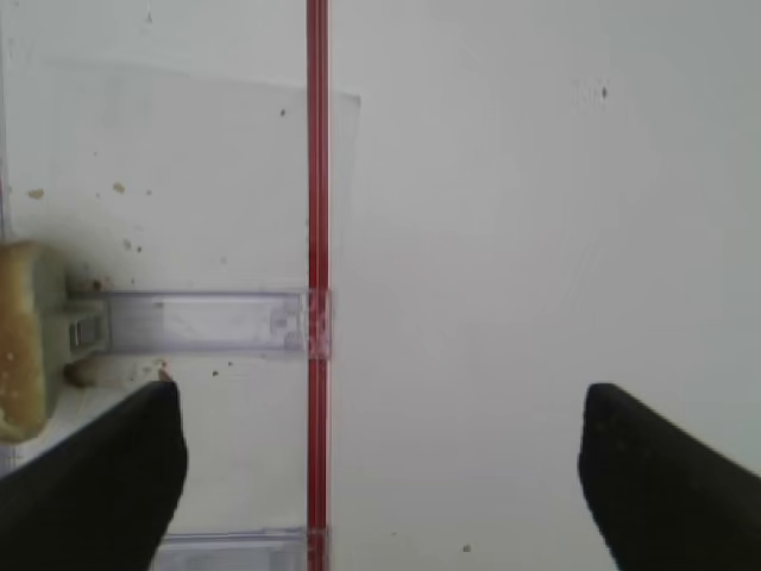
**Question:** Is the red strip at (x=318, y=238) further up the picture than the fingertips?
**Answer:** yes

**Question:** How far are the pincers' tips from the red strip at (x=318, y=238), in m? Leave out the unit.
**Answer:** 0.201

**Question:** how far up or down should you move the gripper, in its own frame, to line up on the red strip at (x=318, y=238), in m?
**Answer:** down: 0.026

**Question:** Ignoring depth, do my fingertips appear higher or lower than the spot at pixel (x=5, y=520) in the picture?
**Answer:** higher

